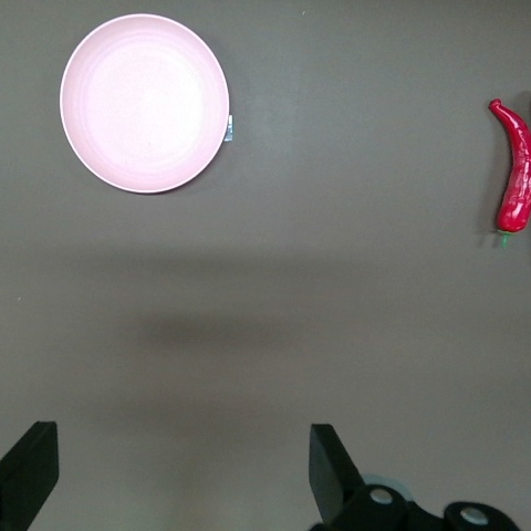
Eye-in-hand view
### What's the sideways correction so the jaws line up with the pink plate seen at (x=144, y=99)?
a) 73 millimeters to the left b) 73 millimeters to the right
a

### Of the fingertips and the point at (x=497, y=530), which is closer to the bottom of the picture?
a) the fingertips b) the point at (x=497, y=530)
b

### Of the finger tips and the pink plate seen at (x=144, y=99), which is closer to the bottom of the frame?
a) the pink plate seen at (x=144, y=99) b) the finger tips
b

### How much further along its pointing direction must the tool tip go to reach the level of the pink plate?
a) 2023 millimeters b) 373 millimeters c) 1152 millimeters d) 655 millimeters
b

